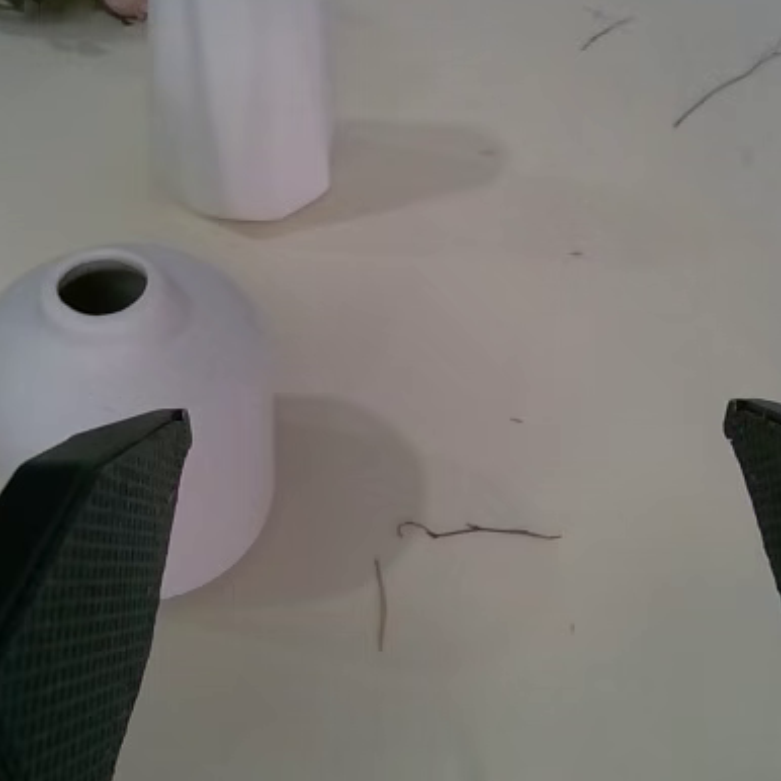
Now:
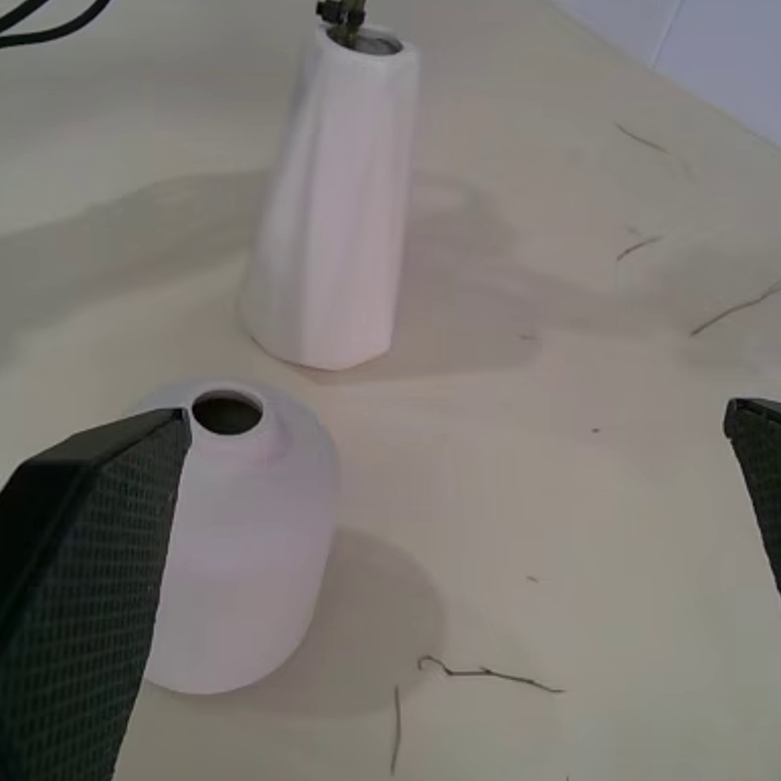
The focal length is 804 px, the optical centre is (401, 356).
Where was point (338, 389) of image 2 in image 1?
[280, 240]
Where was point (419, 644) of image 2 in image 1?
[397, 509]
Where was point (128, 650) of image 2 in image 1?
on the gripper
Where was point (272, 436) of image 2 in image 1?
[161, 307]
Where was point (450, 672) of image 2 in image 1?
[434, 535]
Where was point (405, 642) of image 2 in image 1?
[381, 509]
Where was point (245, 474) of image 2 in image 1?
[139, 357]
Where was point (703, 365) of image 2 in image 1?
[689, 156]
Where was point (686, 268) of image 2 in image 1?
[663, 49]
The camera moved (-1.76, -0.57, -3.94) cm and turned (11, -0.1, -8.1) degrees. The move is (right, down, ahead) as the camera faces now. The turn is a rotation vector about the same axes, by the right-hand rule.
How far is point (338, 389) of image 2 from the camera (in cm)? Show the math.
Match in image 1: (280, 240)
Lens distortion: small
Without the rotation = (280, 240) rotated by (-11, 0.1, 8.1) degrees = (289, 379)
Shift in x = 289 - 338 = -49 px
Pixels from centre = 289 - 401 = -112 px
Depth = (focal length * move right - pixels from centre * move ahead) / shift = (804 * (-1.76) - (-112) * (-3.94)) / (-49) = (-1415.04 - 441.28) / (-49) = -1856.32 / (-49) = 37.9 cm
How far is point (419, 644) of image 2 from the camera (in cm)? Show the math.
Match in image 1: (397, 509)
Lens distortion: small
Without the rotation = (397, 509) rotated by (-11, 0.1, 8.1) degrees = (364, 674)
Shift in x = 364 - 419 = -55 px
Pixels from centre = 364 - 401 = -37 px
Depth = (focal length * move right - pixels from centre * move ahead) / shift = (804 * (-1.76) - (-37) * (-3.94)) / (-55) = (-1415.04 - 145.78) / (-55) = -1560.82 / (-55) = 28.4 cm
